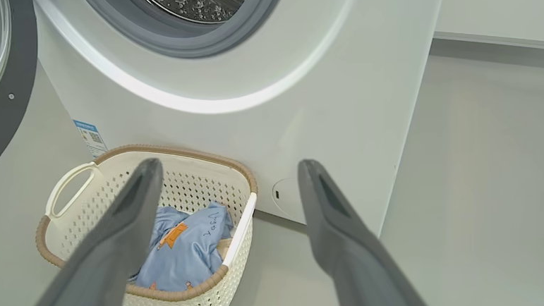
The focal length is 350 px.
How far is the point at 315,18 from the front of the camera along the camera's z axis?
0.377 metres

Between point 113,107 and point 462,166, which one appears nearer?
point 113,107

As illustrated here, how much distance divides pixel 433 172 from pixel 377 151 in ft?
1.018

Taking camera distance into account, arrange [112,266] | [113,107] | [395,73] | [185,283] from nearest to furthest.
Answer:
[112,266]
[395,73]
[185,283]
[113,107]

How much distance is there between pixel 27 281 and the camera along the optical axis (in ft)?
1.740

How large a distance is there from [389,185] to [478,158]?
345 millimetres

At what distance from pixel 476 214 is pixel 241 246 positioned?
406 mm

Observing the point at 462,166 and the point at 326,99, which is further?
the point at 462,166

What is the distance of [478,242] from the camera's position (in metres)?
0.576

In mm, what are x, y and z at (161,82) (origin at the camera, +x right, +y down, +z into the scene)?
(-166, -108, 504)

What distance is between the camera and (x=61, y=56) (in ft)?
1.715

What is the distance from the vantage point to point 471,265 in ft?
1.794

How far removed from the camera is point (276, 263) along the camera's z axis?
1.823 feet

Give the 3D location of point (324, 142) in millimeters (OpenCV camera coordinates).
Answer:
(64, -14, 456)

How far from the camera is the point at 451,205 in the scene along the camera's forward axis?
2.078 feet

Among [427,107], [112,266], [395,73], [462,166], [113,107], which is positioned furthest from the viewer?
[427,107]

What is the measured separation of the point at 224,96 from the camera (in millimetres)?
478

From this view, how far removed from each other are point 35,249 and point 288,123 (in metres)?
0.524

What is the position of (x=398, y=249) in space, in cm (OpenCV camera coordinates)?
(19.3, 15.0, 56.8)

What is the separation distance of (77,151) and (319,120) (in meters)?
0.646

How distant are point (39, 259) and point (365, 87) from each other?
60.7 centimetres

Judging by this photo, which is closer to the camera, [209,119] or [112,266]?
[112,266]

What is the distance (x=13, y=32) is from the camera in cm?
42.4
